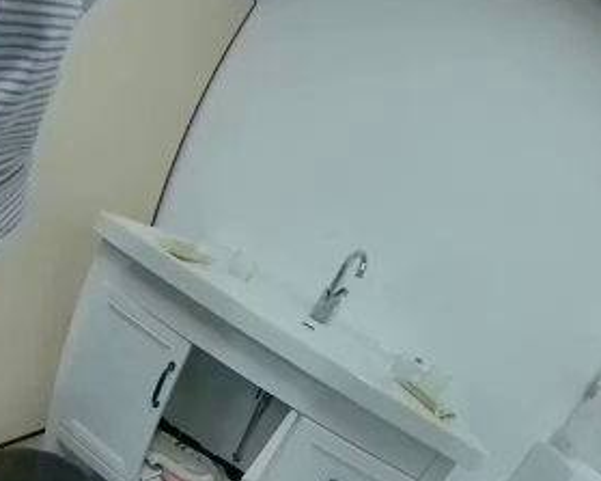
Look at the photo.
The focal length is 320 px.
[request] Estimate the true distance between the point at (x=584, y=441) and the point at (x=431, y=180). No need to be exact. Reply in plain English.
[reply] Close to 103 centimeters.
[request] Compute the depth of the point at (x=584, y=441) in camera coordinates. No need to be exact. Reply in plain English.
[reply] 63 centimeters or so.
[request] How much is the distance from the point at (x=524, y=223) to the point at (x=440, y=328)? No need to be exact. Reply in plain English.
[reply] Straight line: 47 centimeters.
